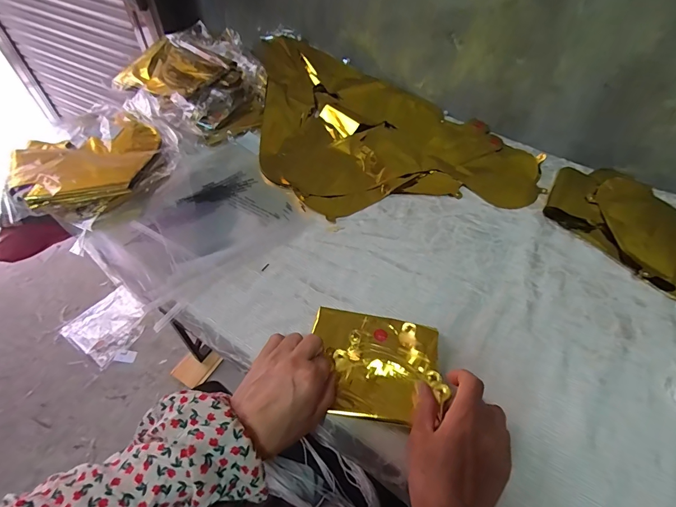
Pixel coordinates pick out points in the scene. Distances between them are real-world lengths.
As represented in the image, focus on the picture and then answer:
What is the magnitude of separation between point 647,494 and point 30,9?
192.3 cm

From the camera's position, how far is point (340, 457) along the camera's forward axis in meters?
0.45

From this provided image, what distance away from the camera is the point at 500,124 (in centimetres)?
65.9

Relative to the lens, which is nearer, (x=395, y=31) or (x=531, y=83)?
(x=531, y=83)

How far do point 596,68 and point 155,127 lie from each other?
697mm

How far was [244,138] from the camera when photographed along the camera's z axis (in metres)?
0.60

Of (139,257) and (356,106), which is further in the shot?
(356,106)

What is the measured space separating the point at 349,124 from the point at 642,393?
21.61 inches

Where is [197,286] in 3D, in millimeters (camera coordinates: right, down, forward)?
(-170, 40, 424)

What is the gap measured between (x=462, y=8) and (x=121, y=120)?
0.59 m

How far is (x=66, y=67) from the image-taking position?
4.222ft

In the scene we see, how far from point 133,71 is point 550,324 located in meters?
0.75

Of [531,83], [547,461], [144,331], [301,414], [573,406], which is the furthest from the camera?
[144,331]

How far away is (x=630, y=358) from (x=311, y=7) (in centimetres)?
79.6

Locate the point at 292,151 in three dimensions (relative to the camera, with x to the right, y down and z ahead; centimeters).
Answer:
(-7.8, -17.7, 60.8)

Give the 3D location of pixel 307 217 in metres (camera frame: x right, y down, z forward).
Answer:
(-0.045, -0.052, 0.517)

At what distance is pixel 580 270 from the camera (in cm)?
48.6

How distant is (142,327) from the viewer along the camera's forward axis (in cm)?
117.5

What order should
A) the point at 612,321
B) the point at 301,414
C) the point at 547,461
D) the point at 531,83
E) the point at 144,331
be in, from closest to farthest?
the point at 301,414
the point at 547,461
the point at 612,321
the point at 531,83
the point at 144,331

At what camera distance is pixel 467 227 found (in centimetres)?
52.6

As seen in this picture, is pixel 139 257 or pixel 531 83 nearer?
pixel 139 257

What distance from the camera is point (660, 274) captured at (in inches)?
18.03

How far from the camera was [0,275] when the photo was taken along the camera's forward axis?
126.4cm
